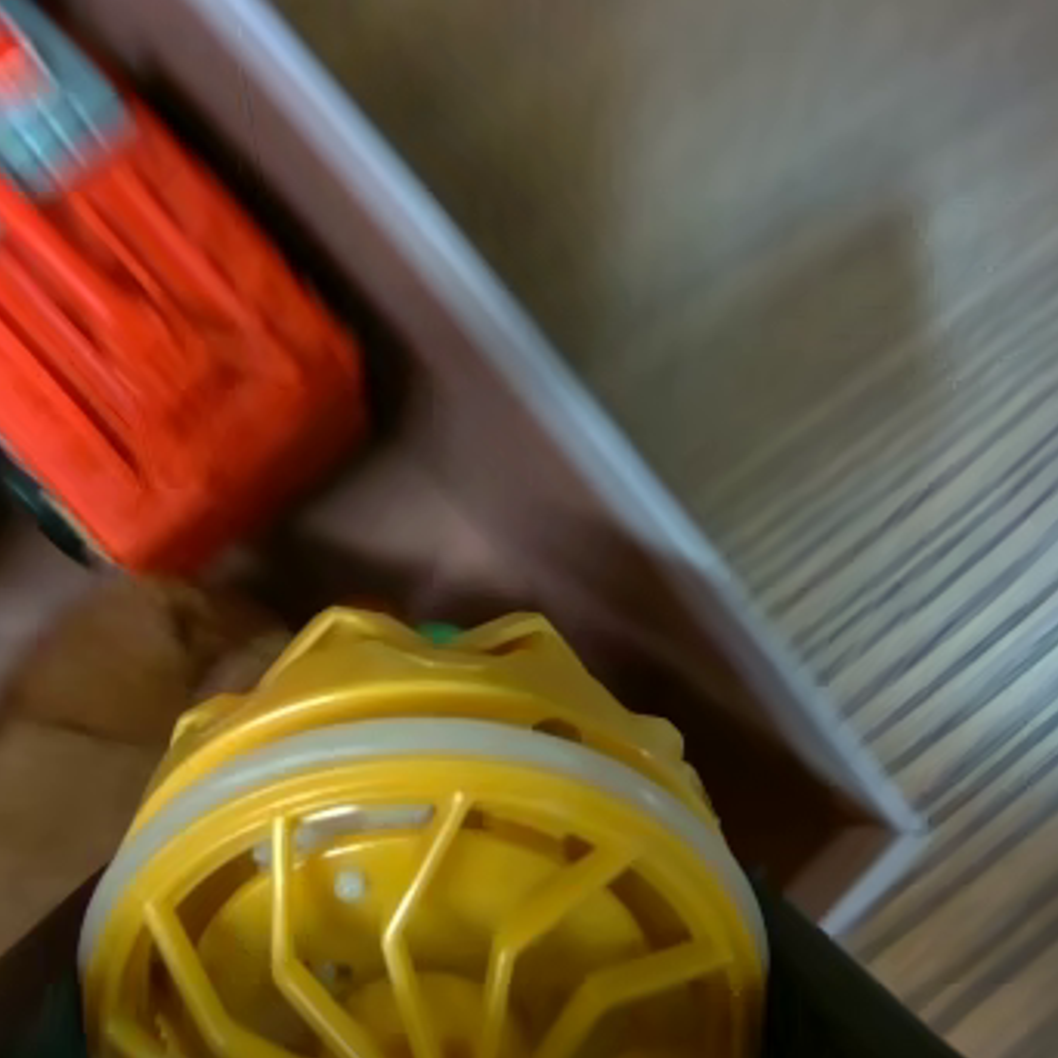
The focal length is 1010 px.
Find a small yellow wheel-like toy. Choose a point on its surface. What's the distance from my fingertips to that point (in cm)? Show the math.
Where the fingertips would meet: at (425, 908), depth: about 9.5 cm
Small yellow wheel-like toy: at (422, 907), depth: about 7.1 cm
Ahead = object depth - fingertip depth = 7.1 - 9.5 = -2.4 cm
Right of the fingertips: about 0.0 cm
Down from the fingertips: about -0.9 cm
Total distance = sqrt(ahead^2 + right^2 + down^2) = sqrt((-2.4)^2 + 0.0^2 + (-0.9)^2) = 2.6 cm
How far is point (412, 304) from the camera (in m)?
0.134
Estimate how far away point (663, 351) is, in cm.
21.6
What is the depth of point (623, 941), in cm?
7.2
